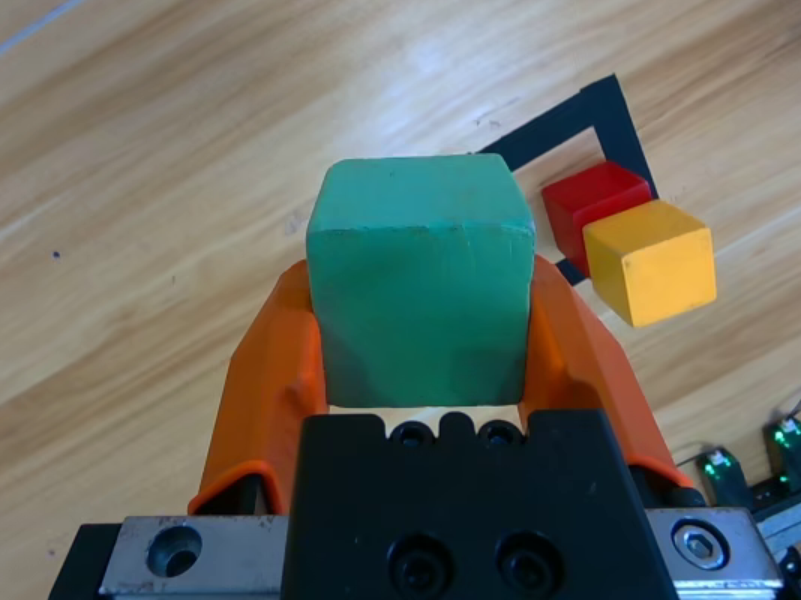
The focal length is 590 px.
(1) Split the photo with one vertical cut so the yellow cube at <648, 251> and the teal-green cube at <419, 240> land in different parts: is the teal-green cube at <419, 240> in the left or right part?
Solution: left
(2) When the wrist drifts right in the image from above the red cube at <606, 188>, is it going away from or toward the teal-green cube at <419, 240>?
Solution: away from
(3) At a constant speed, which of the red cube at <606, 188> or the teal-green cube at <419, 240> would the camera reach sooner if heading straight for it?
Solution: the teal-green cube
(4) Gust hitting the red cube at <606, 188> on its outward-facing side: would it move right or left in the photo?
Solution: left
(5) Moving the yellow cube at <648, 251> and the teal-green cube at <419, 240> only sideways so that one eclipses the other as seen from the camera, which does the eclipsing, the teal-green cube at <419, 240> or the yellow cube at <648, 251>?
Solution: the teal-green cube
